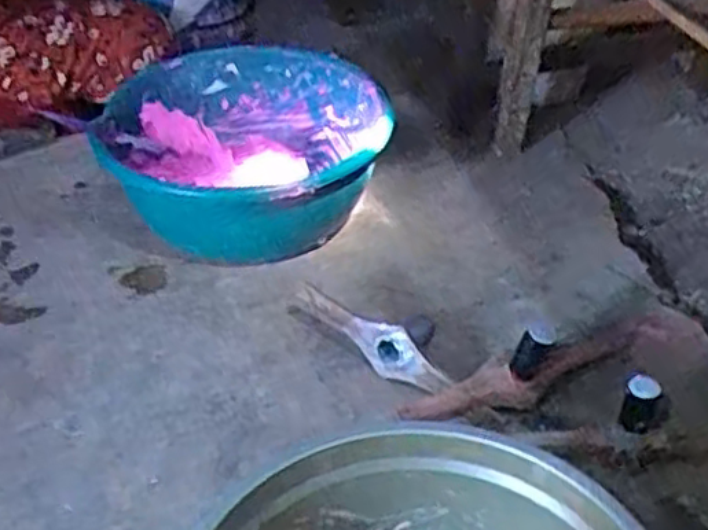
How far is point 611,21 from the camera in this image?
5.223 ft

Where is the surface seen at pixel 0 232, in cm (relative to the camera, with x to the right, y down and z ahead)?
(-55.1, -5.0, 135.7)

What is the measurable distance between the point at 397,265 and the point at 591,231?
1.104 feet

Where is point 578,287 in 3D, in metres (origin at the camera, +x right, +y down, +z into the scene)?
(0.335, 0.034, 1.346)

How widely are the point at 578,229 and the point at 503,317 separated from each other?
0.266 meters

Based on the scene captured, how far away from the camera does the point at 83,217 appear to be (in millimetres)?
1359

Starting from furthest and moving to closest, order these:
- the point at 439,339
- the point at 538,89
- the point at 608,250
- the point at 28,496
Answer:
the point at 538,89 → the point at 608,250 → the point at 439,339 → the point at 28,496

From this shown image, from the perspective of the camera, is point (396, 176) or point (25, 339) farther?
point (396, 176)

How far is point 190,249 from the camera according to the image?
1347 mm

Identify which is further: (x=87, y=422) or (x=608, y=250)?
(x=608, y=250)

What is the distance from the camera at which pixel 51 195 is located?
1.397 meters

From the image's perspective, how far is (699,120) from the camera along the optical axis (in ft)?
5.914

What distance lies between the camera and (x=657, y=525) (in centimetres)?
95.0

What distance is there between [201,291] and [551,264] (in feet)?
1.747

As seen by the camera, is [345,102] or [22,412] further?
[345,102]

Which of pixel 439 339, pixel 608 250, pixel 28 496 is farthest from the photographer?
pixel 608 250

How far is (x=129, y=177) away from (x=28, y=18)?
0.956 ft

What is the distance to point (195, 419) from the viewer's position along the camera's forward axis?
1081 mm

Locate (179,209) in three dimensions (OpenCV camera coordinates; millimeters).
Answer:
(-247, -79, 1245)

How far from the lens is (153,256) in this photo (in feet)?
4.350

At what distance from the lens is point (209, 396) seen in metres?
1.109

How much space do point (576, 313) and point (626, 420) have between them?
27.8cm

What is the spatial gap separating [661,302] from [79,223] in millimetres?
869
